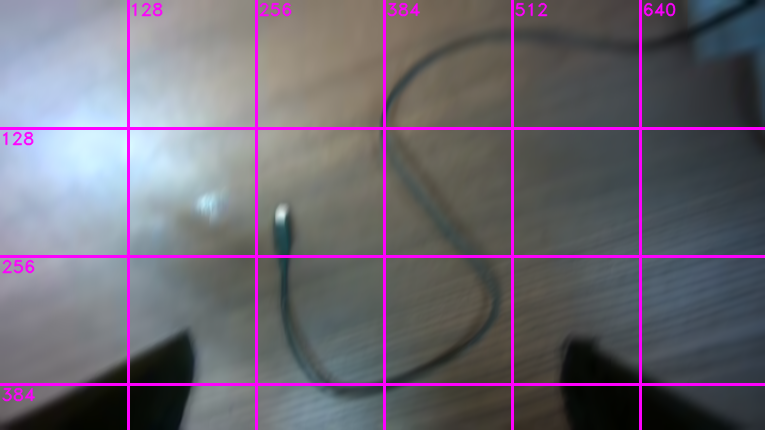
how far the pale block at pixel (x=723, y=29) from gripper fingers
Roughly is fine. Distance is 30 centimetres.
